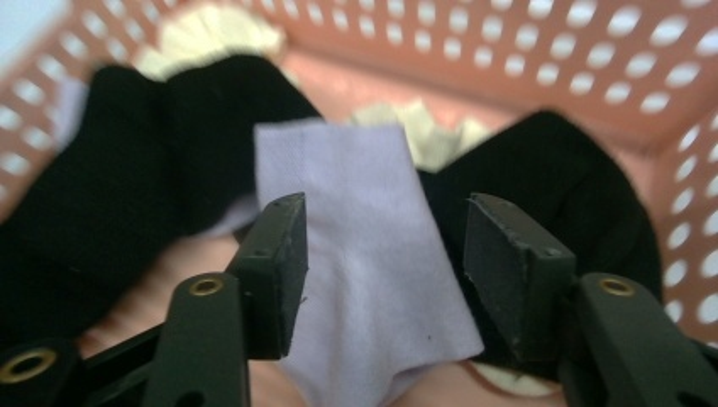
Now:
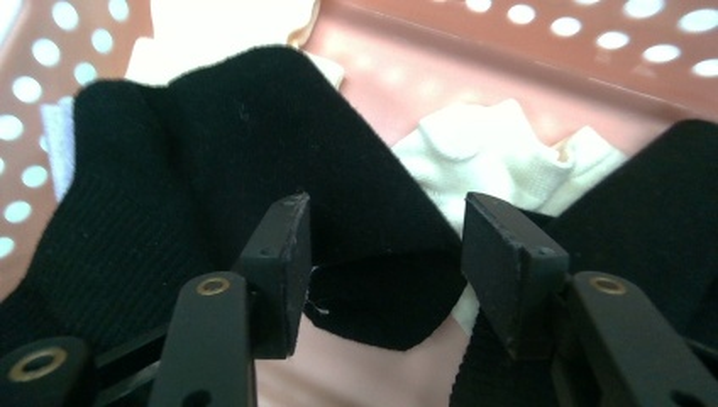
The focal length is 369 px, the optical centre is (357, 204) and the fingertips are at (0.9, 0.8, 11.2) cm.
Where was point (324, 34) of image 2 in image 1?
[290, 60]
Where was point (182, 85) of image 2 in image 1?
[177, 80]
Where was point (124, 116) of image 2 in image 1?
[126, 88]
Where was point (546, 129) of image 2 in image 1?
[444, 120]
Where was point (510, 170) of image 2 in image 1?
[416, 142]
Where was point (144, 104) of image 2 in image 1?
[145, 87]
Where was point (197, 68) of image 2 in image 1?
[191, 68]
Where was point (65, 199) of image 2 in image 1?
[64, 149]
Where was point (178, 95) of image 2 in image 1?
[173, 87]
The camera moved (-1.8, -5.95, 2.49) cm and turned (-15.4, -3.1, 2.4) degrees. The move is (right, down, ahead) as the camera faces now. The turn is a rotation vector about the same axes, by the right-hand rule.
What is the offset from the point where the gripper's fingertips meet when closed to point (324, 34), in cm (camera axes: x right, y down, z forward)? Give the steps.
In image 1: (290, 60)
Lens distortion: small
With the camera's turn undone = (290, 60) rotated by (15.4, 3.1, -2.4) degrees = (292, -66)
Disparity in y = -66 − 34 = -100 px
Pixels from centre = -66 − 204 = -270 px
Depth = (focal length × move down − pixels from centre × move ahead) / disparity = (369 × (-5.95) − (-270) × 2.49) / (-100) = (-2195.55 − (-672.3)) / (-100) = -1523.25 / (-100) = 15.2 cm
Right of the camera = (x − centre x) × depth / focal length = (324 − 357) × 15.2 / 369 = -1.4 cm
Down from the camera = (y − centre y) × depth / focal length = (34 − 204) × 15.2 / 369 = -7.0 cm
From the fingertips = (right, down, depth) − fingertips = (-1.4, -7.0, 15.2) − (0.9, 0.8, 11.2) = (-2.3, -7.8, 4.0) cm
Between the fingers? no
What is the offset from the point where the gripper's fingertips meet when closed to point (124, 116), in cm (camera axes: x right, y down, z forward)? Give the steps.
In image 1: (126, 88)
Lens distortion: small
With the camera's turn undone = (126, 88) rotated by (15.4, 3.1, -2.4) degrees = (119, -17)
Disparity in y = -17 − 116 = -133 px
Pixels from centre = -17 − 204 = -221 px
Depth = (focal length × move down − pixels from centre × move ahead) / disparity = (369 × (-5.95) − (-221) × 2.49) / (-133) = (-2195.55 − (-550.29)) / (-133) = -1645.26 / (-133) = 12.4 cm
Right of the camera = (x − centre x) × depth / focal length = (124 − 357) × 12.4 / 369 = -7.8 cm
Down from the camera = (y − centre y) × depth / focal length = (116 − 204) × 12.4 / 369 = -3.0 cm
From the fingertips = (right, down, depth) − fingertips = (-7.8, -3.0, 12.4) − (0.9, 0.8, 11.2) = (-8.7, -3.8, 1.2) cm
Between the fingers? no
